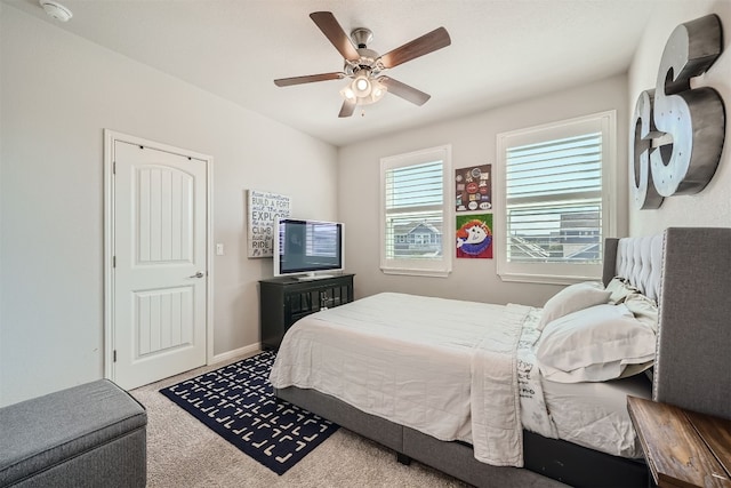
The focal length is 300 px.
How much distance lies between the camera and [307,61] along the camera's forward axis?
2475mm

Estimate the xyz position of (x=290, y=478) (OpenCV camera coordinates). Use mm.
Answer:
(-391, 1223, 1542)

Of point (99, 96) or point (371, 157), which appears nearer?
point (99, 96)

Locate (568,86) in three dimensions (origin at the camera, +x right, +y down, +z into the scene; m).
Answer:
(1.98, -1.54, 2.89)

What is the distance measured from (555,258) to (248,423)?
10.1ft

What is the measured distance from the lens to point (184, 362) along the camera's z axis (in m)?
2.85

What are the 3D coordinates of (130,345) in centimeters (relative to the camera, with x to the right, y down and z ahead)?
(-200, 87, 251)

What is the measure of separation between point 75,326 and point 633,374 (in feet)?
11.3

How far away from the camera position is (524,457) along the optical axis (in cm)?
129

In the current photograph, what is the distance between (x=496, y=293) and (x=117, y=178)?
12.4 ft

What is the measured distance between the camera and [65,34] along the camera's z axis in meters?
2.18

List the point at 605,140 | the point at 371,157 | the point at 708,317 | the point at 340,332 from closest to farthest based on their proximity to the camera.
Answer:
the point at 708,317, the point at 340,332, the point at 605,140, the point at 371,157

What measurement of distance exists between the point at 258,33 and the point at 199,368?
119 inches

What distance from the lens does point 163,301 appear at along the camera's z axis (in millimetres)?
2729

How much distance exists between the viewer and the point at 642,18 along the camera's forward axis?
201 centimetres

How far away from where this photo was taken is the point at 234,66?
259cm

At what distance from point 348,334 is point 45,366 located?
2.20 meters

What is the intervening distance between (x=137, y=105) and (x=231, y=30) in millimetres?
1140

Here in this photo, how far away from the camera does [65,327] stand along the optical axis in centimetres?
219

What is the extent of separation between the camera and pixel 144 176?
260 cm

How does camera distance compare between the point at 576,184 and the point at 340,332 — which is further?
the point at 576,184

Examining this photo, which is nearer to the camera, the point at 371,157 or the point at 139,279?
the point at 139,279

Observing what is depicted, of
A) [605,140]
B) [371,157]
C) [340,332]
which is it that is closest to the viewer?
[340,332]
